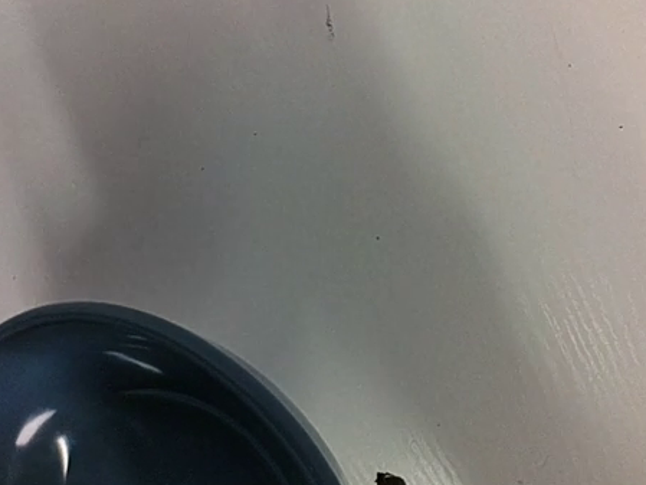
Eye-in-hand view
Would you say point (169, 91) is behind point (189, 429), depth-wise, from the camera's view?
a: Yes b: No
a
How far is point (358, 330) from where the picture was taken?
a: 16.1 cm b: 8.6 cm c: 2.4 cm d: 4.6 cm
a
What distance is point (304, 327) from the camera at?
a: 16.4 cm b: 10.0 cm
a
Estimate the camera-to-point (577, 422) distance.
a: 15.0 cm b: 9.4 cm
a
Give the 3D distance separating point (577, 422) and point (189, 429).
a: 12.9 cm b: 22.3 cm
a
